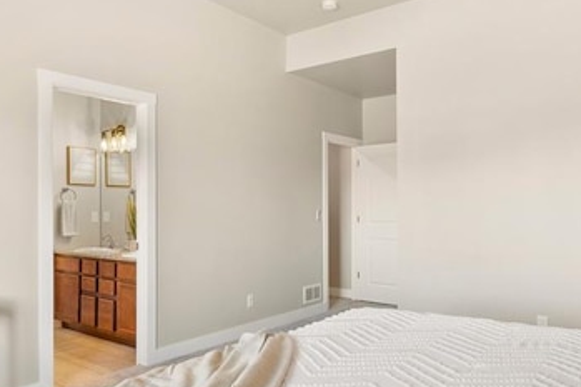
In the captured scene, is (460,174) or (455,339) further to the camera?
(460,174)

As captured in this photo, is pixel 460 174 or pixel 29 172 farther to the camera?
pixel 460 174

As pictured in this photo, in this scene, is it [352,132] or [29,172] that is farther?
[352,132]

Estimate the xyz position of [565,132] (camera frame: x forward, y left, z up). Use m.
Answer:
(3.44, -1.92, 0.42)

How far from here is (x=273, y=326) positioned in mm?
4685

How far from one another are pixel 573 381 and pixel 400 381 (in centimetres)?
53

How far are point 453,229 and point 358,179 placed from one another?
2288 mm

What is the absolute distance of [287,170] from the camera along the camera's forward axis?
4903 millimetres

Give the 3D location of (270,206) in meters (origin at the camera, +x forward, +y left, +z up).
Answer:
(4.71, 0.19, -0.12)

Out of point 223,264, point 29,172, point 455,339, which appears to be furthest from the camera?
point 223,264

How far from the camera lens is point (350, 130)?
19.3 feet

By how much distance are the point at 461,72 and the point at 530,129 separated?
69 centimetres

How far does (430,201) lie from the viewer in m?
4.02

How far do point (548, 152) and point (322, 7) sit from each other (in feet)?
7.07

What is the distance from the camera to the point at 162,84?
3791 millimetres

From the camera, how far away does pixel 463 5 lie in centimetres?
387

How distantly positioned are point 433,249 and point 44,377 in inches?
114

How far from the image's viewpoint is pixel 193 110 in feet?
13.2

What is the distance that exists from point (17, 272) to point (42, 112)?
97 cm

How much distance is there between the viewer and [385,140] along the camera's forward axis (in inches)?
237

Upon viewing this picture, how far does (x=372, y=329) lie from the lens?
2.15m

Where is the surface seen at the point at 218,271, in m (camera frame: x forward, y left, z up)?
(4.19, 0.60, -0.66)

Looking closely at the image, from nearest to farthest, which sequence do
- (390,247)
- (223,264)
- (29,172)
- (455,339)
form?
(455,339) < (29,172) < (223,264) < (390,247)
